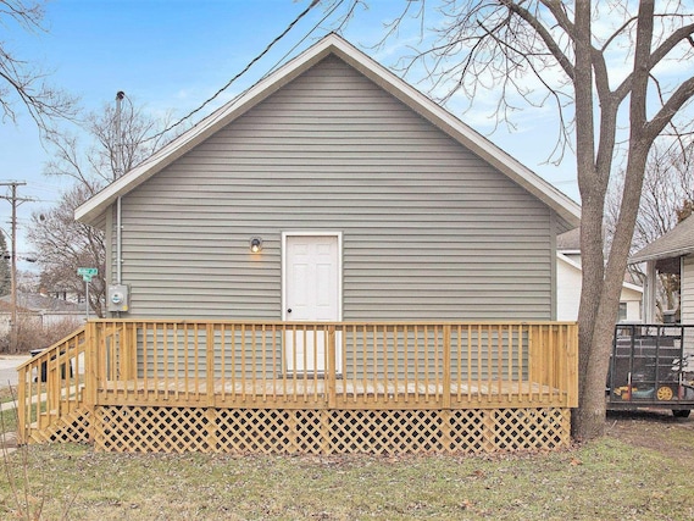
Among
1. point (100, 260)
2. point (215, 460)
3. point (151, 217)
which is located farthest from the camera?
point (100, 260)

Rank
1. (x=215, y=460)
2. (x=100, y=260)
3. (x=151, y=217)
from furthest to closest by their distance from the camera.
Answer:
1. (x=100, y=260)
2. (x=151, y=217)
3. (x=215, y=460)

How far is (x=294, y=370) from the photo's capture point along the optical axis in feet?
21.8

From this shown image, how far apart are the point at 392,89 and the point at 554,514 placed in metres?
5.70

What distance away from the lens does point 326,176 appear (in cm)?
846

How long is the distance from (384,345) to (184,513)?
115 inches

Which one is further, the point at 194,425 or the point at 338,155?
the point at 338,155

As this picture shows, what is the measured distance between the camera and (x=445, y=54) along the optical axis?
9.18 meters

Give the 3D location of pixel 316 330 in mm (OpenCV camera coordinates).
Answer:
(-346, 785, 6797)

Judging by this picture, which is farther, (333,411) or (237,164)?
(237,164)

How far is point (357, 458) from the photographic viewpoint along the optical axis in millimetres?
6616

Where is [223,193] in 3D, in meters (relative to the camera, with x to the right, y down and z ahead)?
(-1.73, -0.94, 8.42)

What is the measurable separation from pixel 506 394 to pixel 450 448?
927 mm

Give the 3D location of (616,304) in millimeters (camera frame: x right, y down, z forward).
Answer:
(3129, 510, 7096)

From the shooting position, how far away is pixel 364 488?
5.41m

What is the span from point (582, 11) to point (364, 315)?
4718 millimetres

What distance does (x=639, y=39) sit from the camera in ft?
23.9

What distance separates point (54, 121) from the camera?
904 centimetres

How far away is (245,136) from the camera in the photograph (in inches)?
331

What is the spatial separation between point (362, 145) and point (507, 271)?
8.85 feet

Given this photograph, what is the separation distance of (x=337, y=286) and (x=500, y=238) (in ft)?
7.84

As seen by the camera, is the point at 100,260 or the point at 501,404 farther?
the point at 100,260

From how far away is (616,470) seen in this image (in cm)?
590
